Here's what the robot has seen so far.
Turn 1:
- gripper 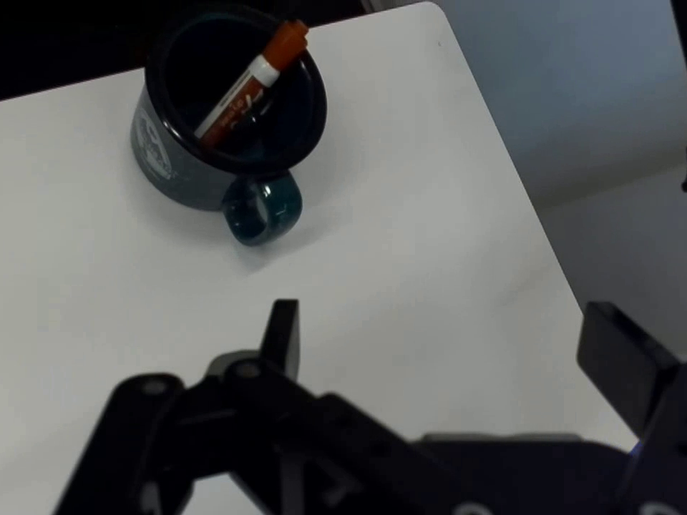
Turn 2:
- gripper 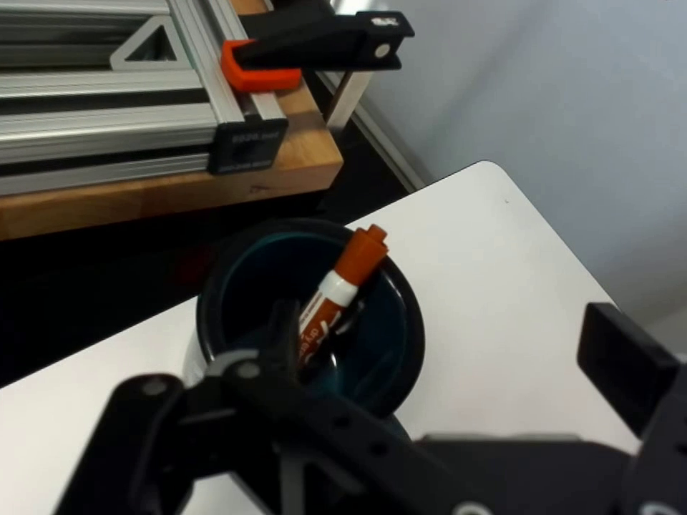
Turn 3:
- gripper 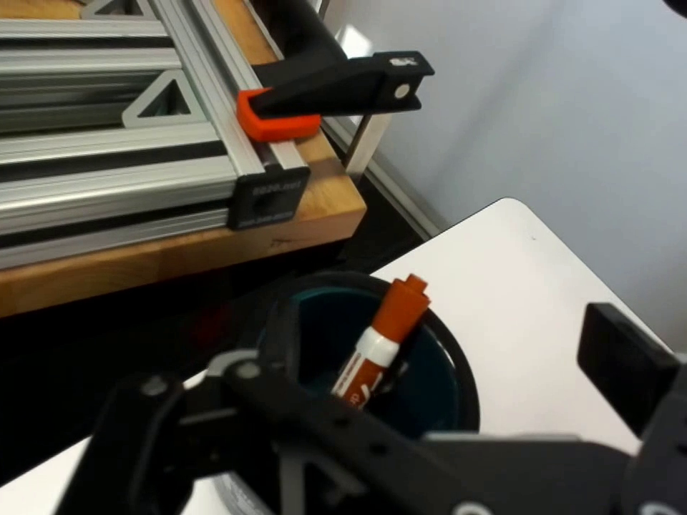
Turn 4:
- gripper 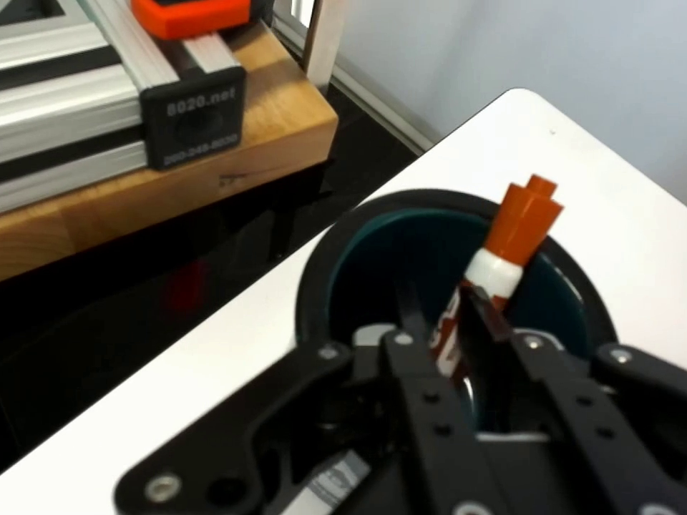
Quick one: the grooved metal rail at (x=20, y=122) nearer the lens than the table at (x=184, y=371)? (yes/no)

yes

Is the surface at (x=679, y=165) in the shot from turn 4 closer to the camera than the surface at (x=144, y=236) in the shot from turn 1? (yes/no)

no

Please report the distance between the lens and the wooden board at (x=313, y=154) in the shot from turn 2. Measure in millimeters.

about 317 millimeters

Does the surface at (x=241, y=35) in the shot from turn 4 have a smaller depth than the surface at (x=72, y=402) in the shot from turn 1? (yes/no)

yes

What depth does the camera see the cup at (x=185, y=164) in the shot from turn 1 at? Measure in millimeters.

about 294 millimeters

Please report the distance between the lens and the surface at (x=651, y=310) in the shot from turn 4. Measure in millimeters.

about 301 millimeters

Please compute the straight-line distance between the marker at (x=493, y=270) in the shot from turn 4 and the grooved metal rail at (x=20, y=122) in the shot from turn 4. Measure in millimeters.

about 149 millimeters

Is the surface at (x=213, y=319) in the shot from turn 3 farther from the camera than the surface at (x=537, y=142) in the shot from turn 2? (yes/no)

no

